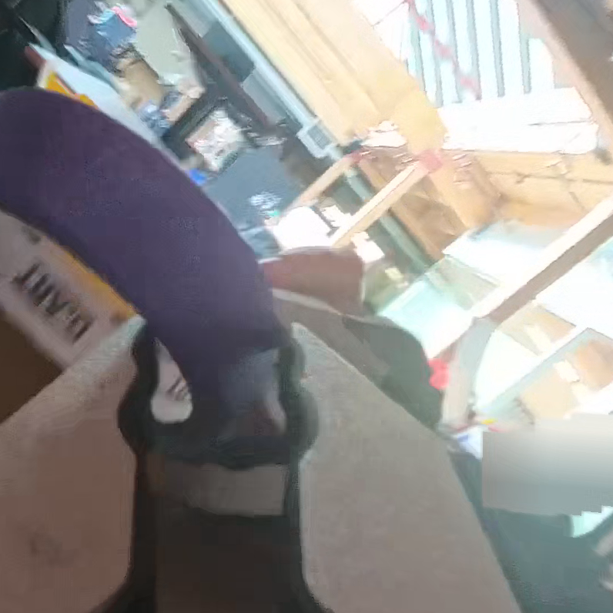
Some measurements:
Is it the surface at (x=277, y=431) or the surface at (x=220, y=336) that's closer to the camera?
The surface at (x=220, y=336).
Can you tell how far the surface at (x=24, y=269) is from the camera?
27.7 cm.
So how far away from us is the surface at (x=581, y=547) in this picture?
113.1 cm.
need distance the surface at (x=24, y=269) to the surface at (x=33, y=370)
6.6 cm.
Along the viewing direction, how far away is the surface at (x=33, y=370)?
31.5 cm.
